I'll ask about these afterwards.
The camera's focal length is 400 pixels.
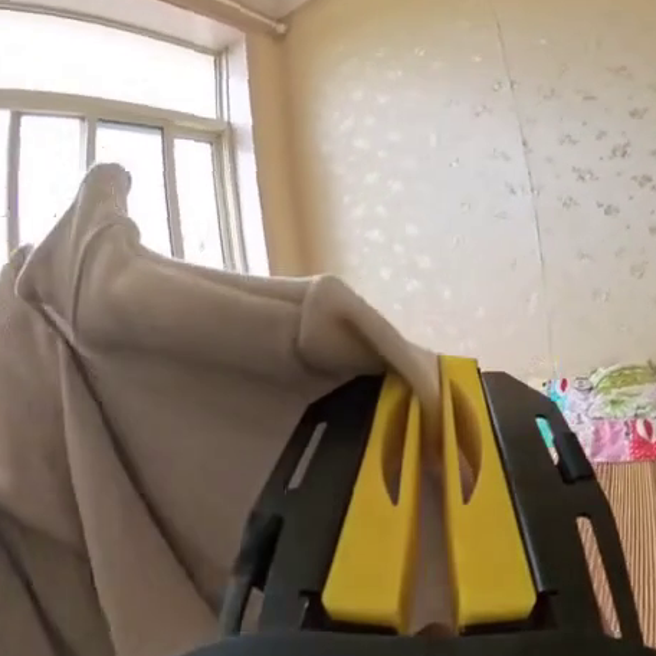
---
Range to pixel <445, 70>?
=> 1.84 m
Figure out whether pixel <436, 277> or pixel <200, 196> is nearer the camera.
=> pixel <436, 277>
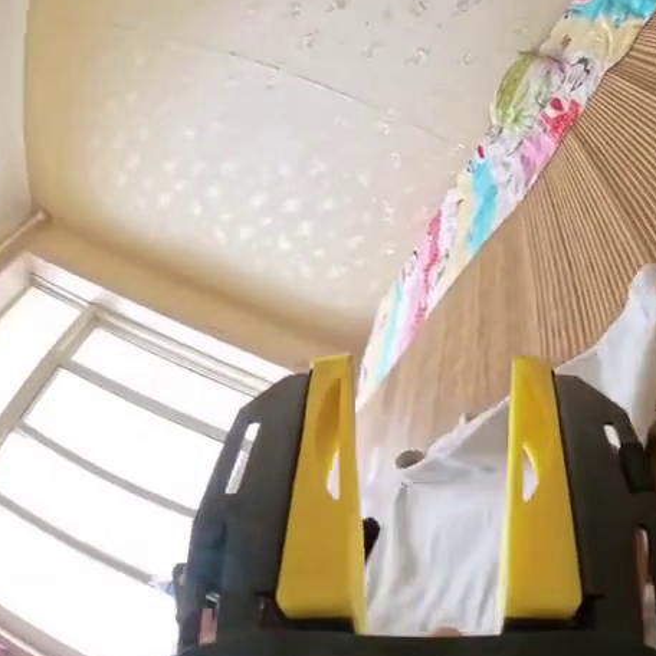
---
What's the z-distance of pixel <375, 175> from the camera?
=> 1.69 m
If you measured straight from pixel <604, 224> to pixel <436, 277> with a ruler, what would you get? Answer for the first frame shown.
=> 0.87 m
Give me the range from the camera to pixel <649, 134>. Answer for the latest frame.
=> 0.38 m
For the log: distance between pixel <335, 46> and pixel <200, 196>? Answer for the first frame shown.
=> 1.23 m
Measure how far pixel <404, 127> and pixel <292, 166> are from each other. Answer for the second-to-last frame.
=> 0.82 m
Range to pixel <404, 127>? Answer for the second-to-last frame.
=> 2.04 m
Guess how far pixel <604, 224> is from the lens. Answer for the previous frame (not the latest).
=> 1.45 m
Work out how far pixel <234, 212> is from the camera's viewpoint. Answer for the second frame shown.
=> 2.08 m
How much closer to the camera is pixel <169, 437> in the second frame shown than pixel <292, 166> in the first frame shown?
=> 0.41 m
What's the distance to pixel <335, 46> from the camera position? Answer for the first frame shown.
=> 2.26 m
